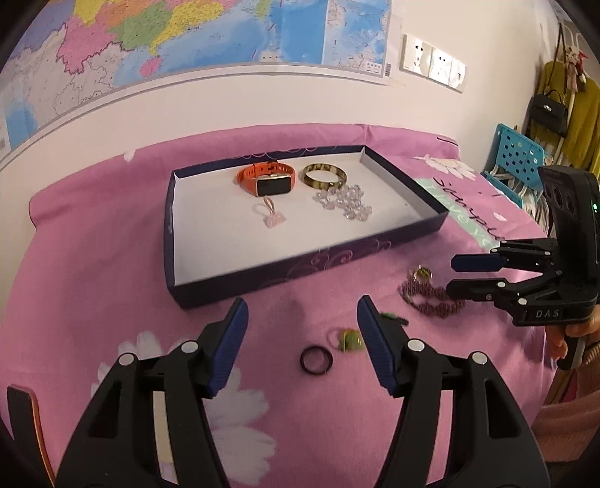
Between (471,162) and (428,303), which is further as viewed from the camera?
(471,162)

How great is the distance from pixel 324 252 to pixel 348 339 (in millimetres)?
69

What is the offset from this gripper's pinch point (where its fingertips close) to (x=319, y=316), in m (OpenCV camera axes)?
(0.014, 0.021, 0.039)

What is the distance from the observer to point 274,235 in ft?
0.738

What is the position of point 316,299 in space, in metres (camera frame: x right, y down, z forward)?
(0.011, 0.045, 0.179)

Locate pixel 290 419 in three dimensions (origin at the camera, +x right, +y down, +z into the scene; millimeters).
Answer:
(-7, 109, 113)

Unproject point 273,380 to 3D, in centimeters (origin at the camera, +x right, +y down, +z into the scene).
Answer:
(-1.8, 9.0, 13.1)

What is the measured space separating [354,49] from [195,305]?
454mm

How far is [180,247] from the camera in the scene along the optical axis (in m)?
0.201

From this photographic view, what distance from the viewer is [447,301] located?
18.1 centimetres

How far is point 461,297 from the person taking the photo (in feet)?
0.508

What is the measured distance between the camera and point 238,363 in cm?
13.7

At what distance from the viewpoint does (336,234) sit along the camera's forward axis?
23.4 cm

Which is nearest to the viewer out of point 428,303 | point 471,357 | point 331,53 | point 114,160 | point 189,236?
point 471,357

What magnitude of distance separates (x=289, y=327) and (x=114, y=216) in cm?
27.2

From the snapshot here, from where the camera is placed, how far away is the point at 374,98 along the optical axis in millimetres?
383

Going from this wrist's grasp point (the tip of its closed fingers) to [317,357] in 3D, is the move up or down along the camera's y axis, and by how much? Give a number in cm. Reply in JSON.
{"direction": "down", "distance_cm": 4.4}

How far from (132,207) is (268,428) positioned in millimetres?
302

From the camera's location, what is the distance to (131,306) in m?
0.153

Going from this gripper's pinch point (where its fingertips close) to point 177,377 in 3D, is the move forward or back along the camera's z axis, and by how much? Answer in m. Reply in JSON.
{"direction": "back", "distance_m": 0.074}

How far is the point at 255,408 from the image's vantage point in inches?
4.55

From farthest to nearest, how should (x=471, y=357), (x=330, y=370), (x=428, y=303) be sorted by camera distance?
(x=428, y=303) → (x=330, y=370) → (x=471, y=357)

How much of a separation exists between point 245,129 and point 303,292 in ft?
0.950

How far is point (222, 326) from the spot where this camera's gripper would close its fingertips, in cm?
5.3

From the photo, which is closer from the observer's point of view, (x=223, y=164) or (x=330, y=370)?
(x=330, y=370)
